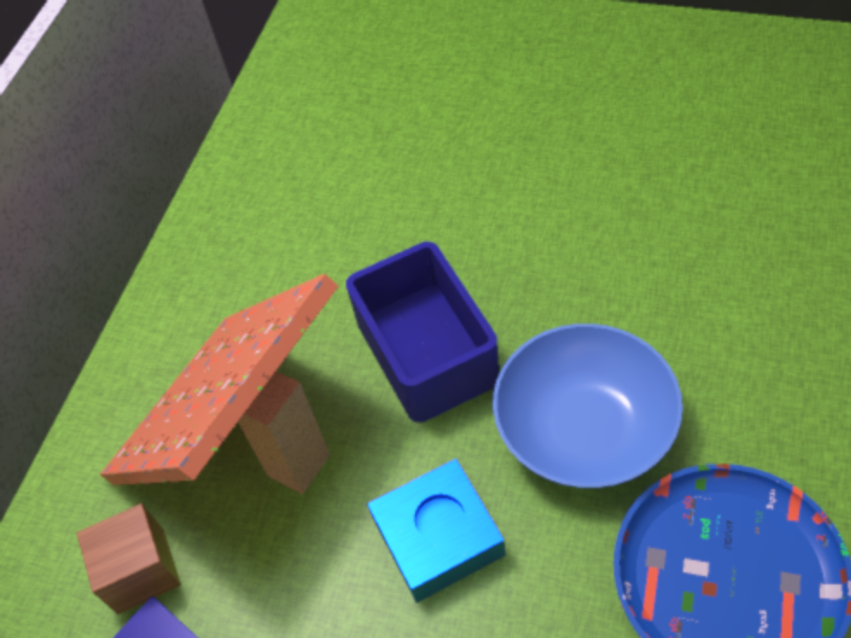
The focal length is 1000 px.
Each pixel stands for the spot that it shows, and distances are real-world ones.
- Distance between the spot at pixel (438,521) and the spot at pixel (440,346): 170 mm
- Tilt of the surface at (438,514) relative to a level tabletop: 0°
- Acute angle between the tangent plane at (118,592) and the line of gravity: 0°
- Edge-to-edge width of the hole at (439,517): 38 mm
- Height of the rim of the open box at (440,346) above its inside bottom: 55 mm
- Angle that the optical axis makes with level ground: 55°
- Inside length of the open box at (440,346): 113 mm
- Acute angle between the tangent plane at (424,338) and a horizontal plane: 0°
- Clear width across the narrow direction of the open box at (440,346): 74 mm
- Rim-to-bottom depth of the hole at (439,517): 8 mm
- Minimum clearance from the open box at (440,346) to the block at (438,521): 58 mm
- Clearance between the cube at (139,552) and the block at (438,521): 156 mm
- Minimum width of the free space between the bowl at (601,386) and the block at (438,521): 39 mm
